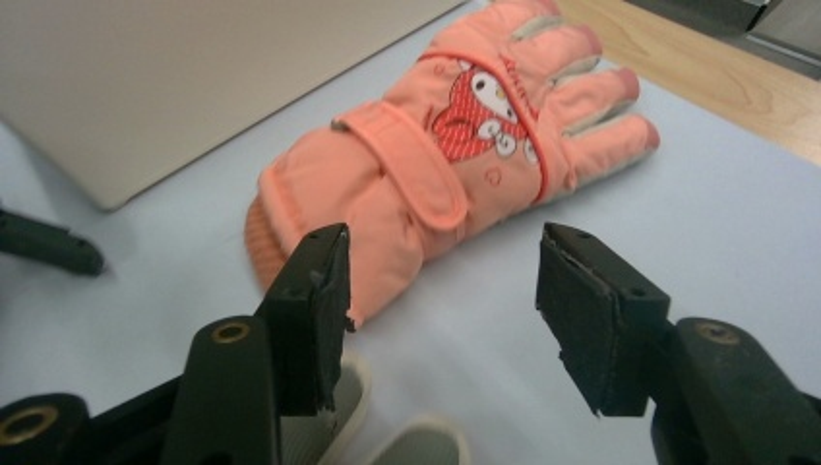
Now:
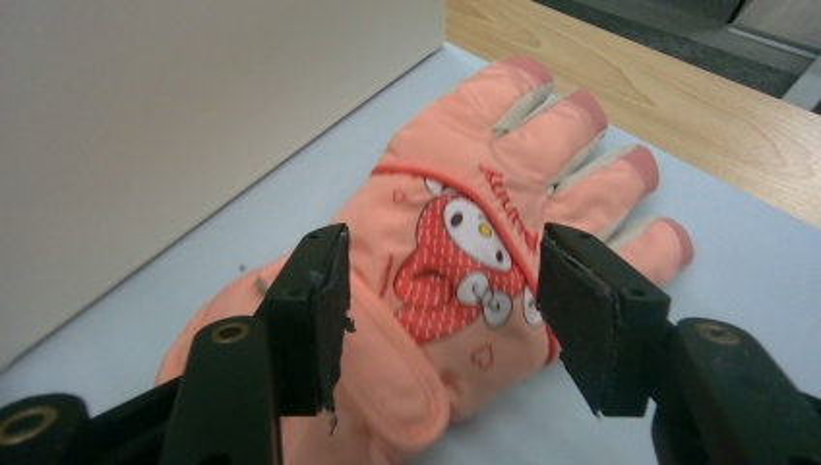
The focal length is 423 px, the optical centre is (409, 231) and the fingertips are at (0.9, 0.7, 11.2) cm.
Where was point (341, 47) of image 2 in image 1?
out of view
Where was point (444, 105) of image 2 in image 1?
[474, 16]
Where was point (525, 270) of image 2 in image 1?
[527, 127]
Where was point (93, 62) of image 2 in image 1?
out of view
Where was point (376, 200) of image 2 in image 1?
[422, 72]
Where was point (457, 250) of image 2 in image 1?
[479, 105]
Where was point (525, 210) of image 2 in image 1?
[531, 92]
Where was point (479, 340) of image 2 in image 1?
[491, 163]
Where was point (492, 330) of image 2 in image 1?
[501, 159]
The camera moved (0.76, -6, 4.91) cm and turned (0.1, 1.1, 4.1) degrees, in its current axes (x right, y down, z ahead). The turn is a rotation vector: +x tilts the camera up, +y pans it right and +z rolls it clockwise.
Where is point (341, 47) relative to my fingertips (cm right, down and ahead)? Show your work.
Same point in image 1: out of view, so can't triangulate
Depth ≈ 20.7 cm
Right of the camera = (x − centre x) × depth ÷ focal length = (341 − 409) × 20.7 ÷ 423 = -3.3 cm
Down from the camera = (y − centre y) × depth ÷ focal length = (47 − 231) × 20.7 ÷ 423 = -9.0 cm
From the fingertips = (right, down, depth) − fingertips = (-3.3, -9.0, 20.7) − (0.9, 0.7, 11.2) = (-4.2, -9.7, 9.5) cm
Between the fingers? no
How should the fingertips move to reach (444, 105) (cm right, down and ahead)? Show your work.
Same point in image 1: (474, 16)
Lens distortion: small
Corrected for the turn = (474, 16) rotated by (-0.1, -1.1, -4.1) degrees = (450, 14)
Disparity in y = 14 − 105 = -91 px
Pixels from centre = 14 − 231 = -217 px
Depth = (focal length × move down − pixels from centre × move ahead) ÷ disparity = (423 × (-6) − (-217) × 4.91) ÷ (-91) = (-2538 − (-1065.47)) ÷ (-91) = -1472.53 ÷ (-91) = 16.2 cm
Right of the camera = (x − centre x) × depth ÷ focal length = (444 − 409) × 16.2 ÷ 423 = 1.3 cm
Down from the camera = (y − centre y) × depth ÷ focal length = (105 − 231) × 16.2 ÷ 423 = -4.8 cm
From the fingertips = (right, down, depth) − fingertips = (1.3, -4.8, 16.2) − (0.9, 0.7, 11.2) = (0.4, -5.5, 5.0) cm
Between the fingers? no
